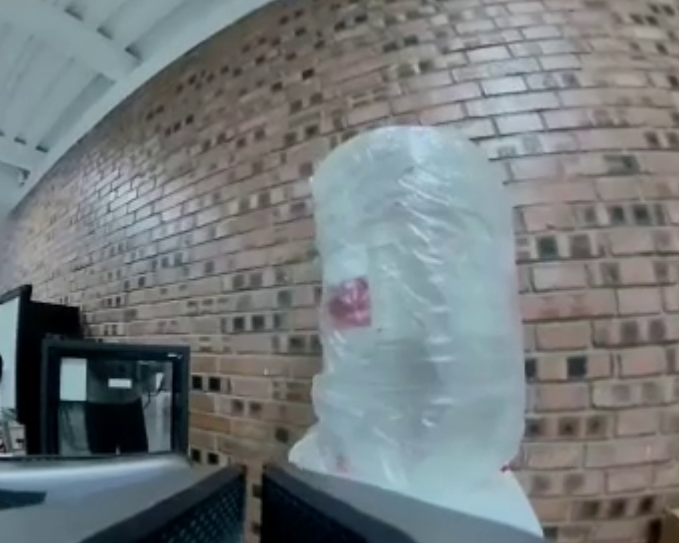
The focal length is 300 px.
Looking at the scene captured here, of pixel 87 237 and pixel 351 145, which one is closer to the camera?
pixel 351 145

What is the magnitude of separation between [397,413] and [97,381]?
2.272ft

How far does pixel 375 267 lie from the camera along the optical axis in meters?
0.325

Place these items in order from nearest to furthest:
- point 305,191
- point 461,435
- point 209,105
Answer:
point 461,435 → point 305,191 → point 209,105

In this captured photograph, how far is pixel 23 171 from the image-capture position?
1885 millimetres

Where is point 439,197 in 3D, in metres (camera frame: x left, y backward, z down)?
(-0.104, -0.321, -0.076)

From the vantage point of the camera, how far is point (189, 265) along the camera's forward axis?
89.6 centimetres

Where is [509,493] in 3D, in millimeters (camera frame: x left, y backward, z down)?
(-221, -299, 250)

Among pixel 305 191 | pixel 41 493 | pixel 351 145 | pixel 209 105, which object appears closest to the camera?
pixel 41 493

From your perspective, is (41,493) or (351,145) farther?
(351,145)

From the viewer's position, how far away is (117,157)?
1.223 metres

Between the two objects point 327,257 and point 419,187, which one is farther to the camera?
point 327,257

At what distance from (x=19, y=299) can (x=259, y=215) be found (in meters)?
0.802

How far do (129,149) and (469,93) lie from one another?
4.538 feet

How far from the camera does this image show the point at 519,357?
32.0 cm

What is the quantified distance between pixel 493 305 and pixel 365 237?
14.9cm

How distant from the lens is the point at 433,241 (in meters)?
0.312

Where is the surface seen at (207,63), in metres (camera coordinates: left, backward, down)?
(0.504, -1.115, -0.917)

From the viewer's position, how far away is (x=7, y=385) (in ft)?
1.756

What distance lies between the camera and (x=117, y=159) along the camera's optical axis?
3.985 ft

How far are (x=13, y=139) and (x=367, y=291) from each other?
332.3 centimetres

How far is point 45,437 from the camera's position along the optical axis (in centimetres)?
40.9

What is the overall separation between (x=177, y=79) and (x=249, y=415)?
57.24 inches
